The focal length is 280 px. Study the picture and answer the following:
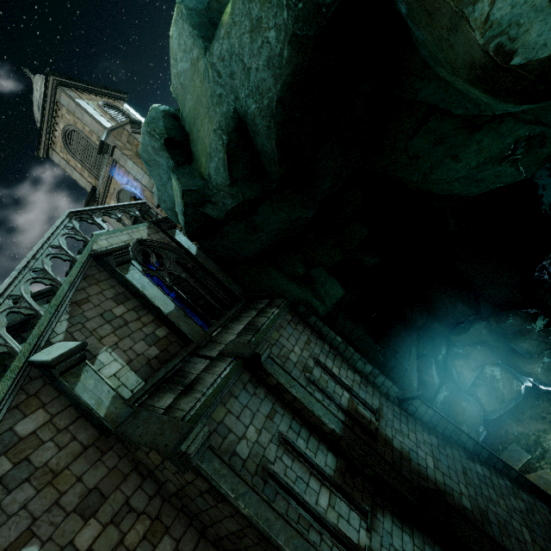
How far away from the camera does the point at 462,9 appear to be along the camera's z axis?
3219 millimetres

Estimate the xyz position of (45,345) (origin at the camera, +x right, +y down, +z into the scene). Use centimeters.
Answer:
(-556, 169, 665)

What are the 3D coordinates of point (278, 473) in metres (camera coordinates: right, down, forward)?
(0.07, 4.75, 6.59)

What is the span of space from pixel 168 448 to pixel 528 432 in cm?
1829

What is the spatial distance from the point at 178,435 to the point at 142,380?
2368 millimetres

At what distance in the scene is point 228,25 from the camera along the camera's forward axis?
16.3 feet

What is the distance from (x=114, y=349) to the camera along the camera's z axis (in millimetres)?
7484

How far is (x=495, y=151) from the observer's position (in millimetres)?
7340

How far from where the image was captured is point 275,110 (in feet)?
18.1

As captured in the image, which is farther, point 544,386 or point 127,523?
point 544,386

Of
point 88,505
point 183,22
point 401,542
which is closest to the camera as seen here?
point 88,505

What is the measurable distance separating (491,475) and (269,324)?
10.4 metres

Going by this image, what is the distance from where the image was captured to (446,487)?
9.12 metres

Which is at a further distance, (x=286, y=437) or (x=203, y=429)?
(x=286, y=437)

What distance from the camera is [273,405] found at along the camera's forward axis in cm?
788

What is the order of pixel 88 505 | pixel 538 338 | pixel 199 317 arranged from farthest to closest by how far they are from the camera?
pixel 538 338
pixel 199 317
pixel 88 505

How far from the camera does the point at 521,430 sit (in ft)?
48.2

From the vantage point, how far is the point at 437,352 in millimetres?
18047

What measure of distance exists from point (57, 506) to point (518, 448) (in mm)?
19170

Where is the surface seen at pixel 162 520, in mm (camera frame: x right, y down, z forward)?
(-2324, 5029, 5656)

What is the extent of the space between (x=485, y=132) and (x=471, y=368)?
1480cm

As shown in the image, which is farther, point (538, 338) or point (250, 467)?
point (538, 338)

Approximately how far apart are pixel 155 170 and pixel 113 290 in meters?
3.98
